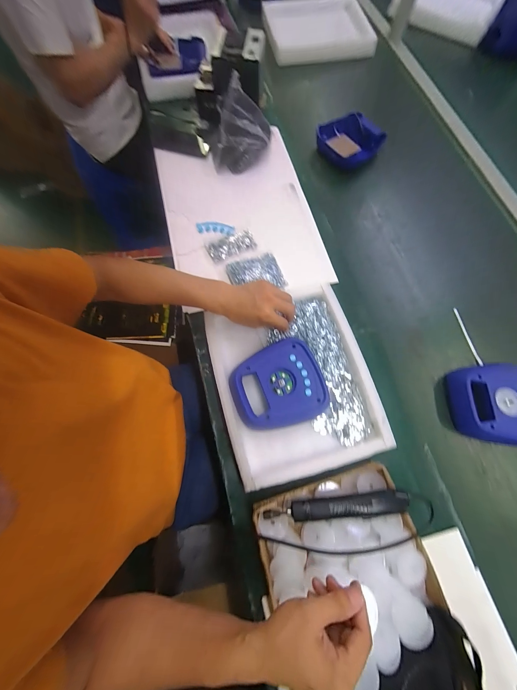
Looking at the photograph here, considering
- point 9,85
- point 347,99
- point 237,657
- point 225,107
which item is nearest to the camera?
point 237,657

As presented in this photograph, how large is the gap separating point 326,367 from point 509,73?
1269mm

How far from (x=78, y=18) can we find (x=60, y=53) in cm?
21.6

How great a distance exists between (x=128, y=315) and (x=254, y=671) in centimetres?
100.3

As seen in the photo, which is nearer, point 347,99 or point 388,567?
point 388,567

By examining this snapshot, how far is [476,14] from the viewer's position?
2.683 ft

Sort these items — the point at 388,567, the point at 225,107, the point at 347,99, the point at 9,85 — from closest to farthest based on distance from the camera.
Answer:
the point at 388,567 → the point at 225,107 → the point at 347,99 → the point at 9,85

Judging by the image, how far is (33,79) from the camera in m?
0.708

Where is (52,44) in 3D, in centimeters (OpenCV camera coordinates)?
(-49.7, -72.4, 58.8)

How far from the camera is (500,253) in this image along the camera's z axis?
65.5 cm

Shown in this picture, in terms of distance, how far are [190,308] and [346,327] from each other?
346mm

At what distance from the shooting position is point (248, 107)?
0.647 m

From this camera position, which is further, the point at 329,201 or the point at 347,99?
the point at 347,99

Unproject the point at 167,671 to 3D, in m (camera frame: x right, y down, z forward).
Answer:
(-0.107, 0.384, 0.287)

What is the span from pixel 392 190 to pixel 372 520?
82.7 centimetres

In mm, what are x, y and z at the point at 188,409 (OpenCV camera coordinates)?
(-178, 166, 624)

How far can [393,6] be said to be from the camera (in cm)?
92.3

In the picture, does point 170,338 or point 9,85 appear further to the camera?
point 9,85

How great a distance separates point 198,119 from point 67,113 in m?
0.390

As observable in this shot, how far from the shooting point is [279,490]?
424 millimetres

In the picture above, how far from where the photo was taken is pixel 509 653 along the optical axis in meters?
0.385

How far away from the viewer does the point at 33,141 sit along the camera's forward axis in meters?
1.610

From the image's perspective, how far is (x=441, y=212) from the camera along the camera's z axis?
692 mm
